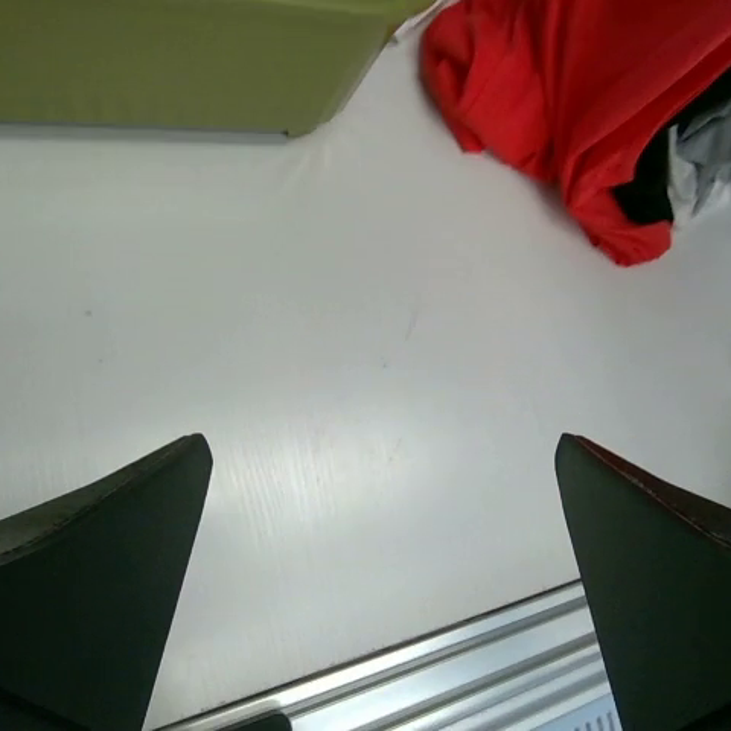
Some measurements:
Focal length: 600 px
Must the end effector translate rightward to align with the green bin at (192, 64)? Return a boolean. false
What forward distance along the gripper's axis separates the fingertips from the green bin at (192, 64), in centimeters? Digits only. 28.2
